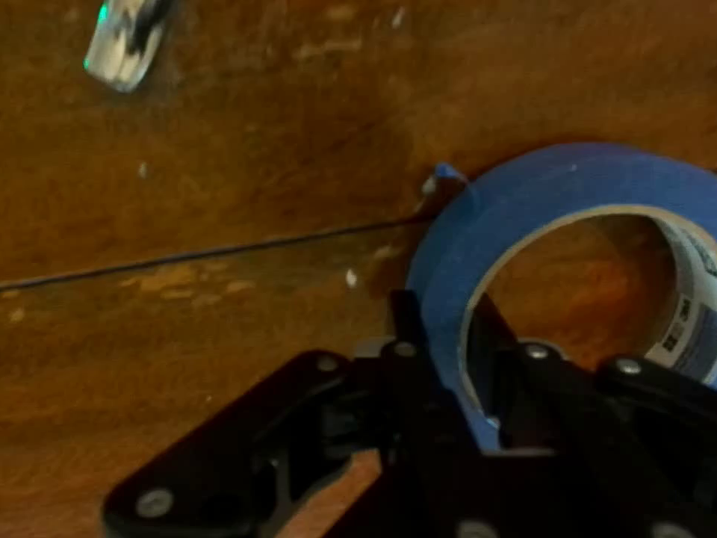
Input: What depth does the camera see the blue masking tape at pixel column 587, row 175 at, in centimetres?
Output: I'd say 14.6 centimetres.
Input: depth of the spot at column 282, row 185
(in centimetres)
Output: Around 17.0 centimetres.
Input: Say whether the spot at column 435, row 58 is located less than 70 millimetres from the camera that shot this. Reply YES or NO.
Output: NO
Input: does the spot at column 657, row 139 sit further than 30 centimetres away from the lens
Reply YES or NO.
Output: NO
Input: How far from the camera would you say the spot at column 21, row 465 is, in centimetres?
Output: Estimated at 19.9 centimetres.
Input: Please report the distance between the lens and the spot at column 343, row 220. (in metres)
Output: About 0.176 metres.
